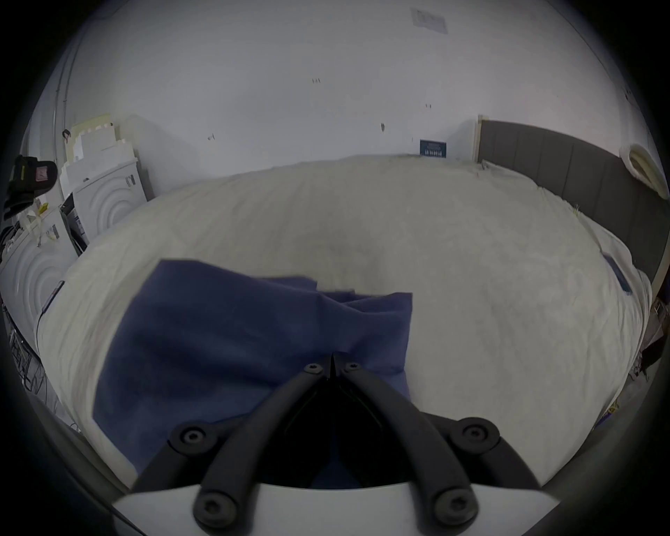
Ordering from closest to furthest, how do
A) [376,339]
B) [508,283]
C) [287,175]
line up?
[376,339] → [508,283] → [287,175]

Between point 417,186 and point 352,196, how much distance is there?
193 millimetres

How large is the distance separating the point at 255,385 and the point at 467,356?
0.553 ft

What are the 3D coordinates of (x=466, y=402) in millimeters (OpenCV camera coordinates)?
(99, 101, 105)

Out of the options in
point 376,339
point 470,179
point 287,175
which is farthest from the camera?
point 287,175

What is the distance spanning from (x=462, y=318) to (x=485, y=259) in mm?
123

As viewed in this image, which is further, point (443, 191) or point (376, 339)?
point (443, 191)

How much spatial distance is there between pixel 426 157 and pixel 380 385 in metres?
1.141

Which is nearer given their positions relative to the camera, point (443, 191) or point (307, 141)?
point (443, 191)

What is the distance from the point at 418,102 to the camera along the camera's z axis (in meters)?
0.772

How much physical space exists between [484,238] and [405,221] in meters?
0.140

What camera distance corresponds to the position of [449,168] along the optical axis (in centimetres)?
65.5

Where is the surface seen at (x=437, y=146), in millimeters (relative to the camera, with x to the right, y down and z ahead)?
(600, -716, 925)

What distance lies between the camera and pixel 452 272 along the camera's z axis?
0.211 meters

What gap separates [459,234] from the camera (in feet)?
0.897

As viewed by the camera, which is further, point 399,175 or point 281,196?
point 399,175

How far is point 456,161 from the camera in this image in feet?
2.674

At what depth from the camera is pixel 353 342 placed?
12.0 centimetres

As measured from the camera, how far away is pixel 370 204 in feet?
1.201

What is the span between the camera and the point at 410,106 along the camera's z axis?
2.599 ft

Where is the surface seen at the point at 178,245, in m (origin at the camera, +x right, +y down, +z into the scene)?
(-0.303, -0.045, 0.304)

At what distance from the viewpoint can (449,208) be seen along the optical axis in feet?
1.132
